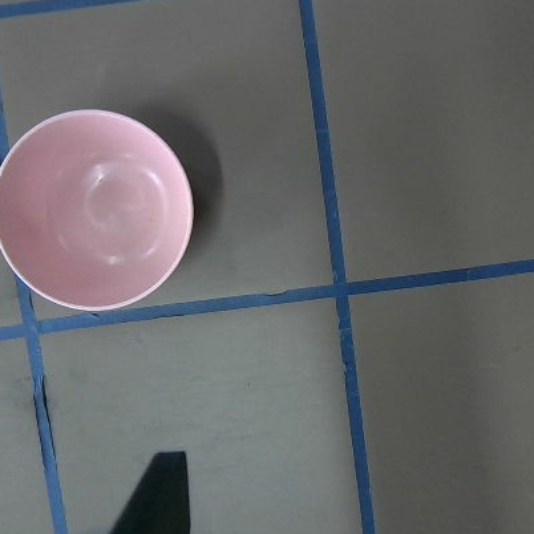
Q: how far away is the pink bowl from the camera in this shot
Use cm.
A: 45.9 cm.
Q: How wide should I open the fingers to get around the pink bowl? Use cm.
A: 13.4 cm.
